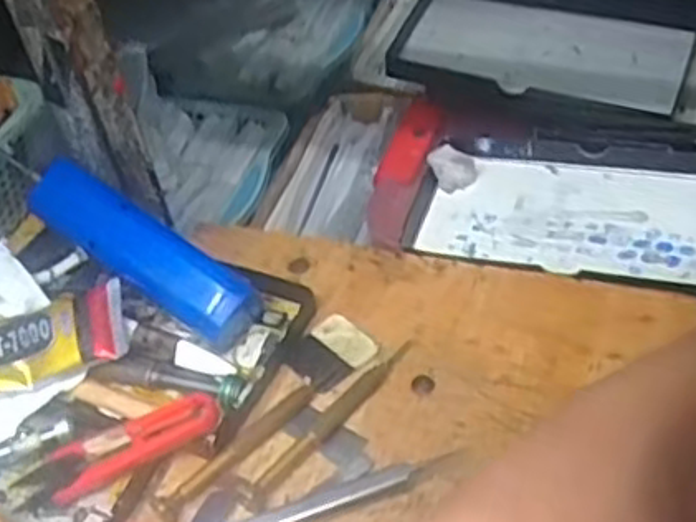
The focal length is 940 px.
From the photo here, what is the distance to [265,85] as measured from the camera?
0.783 m

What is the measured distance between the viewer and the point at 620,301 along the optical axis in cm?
46.2

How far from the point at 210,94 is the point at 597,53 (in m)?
0.333

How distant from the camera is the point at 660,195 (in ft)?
1.774

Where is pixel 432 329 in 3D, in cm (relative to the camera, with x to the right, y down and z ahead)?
(4.2, 3.4, 46.8)

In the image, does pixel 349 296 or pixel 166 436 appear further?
pixel 349 296

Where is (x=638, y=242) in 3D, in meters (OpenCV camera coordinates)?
(0.157, -0.010, 0.516)

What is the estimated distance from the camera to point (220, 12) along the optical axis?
0.827 meters

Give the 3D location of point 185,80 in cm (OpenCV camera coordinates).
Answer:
(-14.0, -15.6, 81.0)

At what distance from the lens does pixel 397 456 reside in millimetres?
419

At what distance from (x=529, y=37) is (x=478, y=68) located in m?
0.045

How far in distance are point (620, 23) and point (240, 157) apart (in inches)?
11.72

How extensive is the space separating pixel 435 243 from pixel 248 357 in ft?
0.455

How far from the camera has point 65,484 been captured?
0.420 meters

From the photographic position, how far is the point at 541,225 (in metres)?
0.539

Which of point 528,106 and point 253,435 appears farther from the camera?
point 528,106

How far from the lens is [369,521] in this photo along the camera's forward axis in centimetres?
40.0

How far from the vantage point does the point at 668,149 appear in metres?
0.545

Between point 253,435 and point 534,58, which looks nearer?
point 253,435

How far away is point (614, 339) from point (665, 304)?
0.105 ft

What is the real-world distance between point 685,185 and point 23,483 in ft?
1.273

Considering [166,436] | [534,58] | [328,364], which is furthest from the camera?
[534,58]

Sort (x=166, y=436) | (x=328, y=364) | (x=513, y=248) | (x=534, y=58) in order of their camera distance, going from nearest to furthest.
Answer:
(x=166, y=436)
(x=328, y=364)
(x=513, y=248)
(x=534, y=58)
